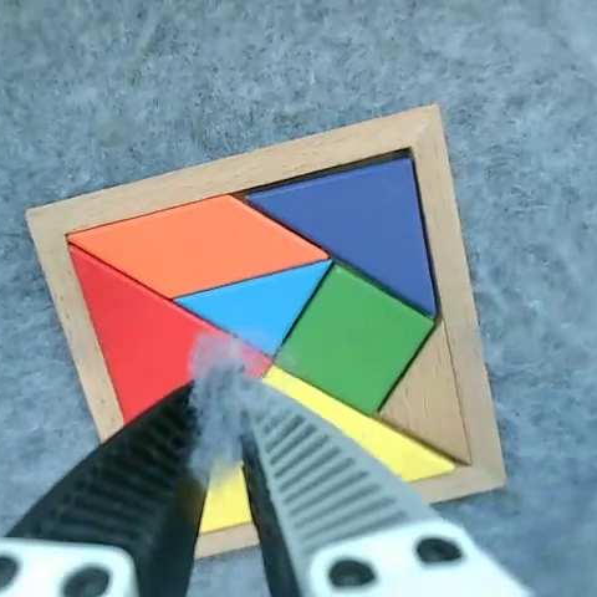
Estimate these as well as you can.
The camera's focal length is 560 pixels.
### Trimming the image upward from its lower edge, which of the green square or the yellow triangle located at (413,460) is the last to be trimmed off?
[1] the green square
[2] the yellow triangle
1

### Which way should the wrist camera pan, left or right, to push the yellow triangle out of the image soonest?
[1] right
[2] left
2

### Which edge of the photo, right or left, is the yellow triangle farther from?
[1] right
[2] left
2

